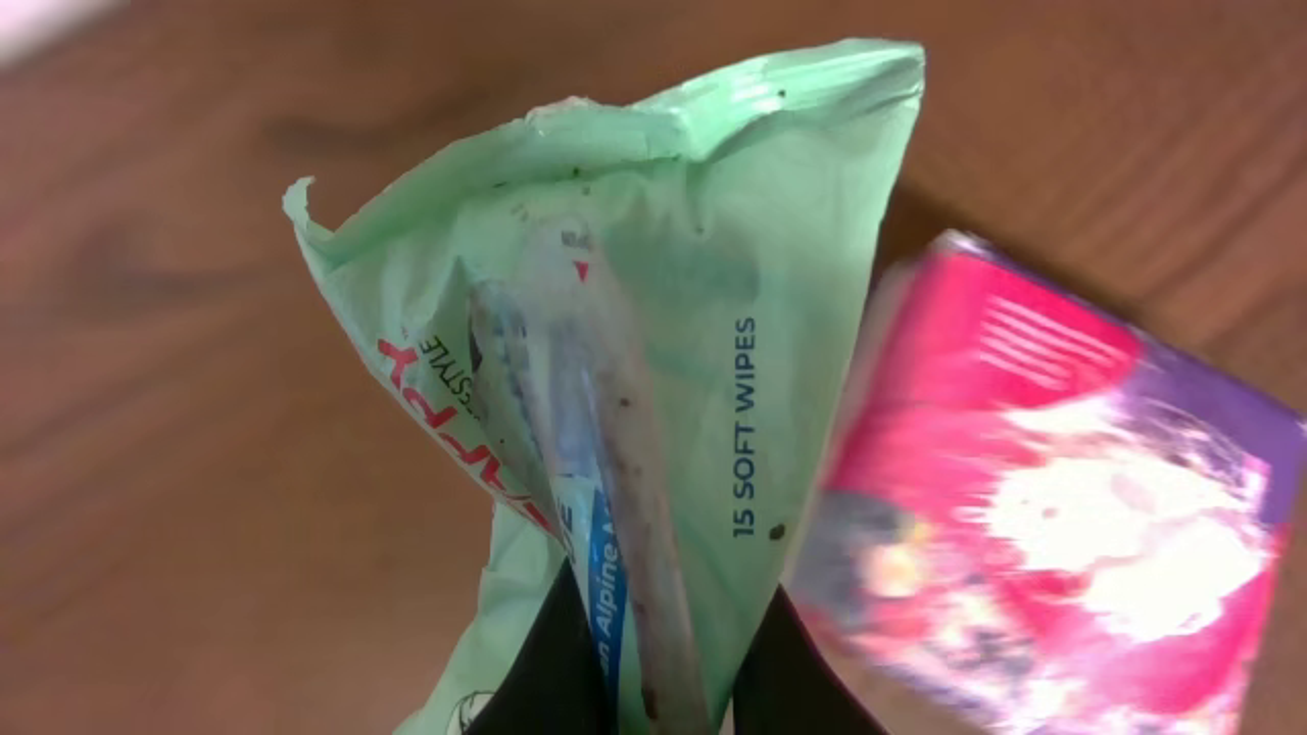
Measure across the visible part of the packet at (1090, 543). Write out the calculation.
True span ≈ 13.1 cm
Endpoints: (855, 415), (1258, 635)
Apparent span = √((1258 - 855)² + (635 - 415)²) = 459 px
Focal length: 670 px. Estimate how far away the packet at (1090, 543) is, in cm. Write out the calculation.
Distance = focal length · true span / apparent span = 670 · 13.1 / 459 = 19.1 cm
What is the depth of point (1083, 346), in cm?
19.1
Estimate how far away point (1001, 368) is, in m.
0.188
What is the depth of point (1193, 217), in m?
0.261
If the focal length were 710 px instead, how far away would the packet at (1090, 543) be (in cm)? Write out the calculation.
Distance = focal length · true span / apparent span = 710 · 13.1 / 459 = 20.3 cm
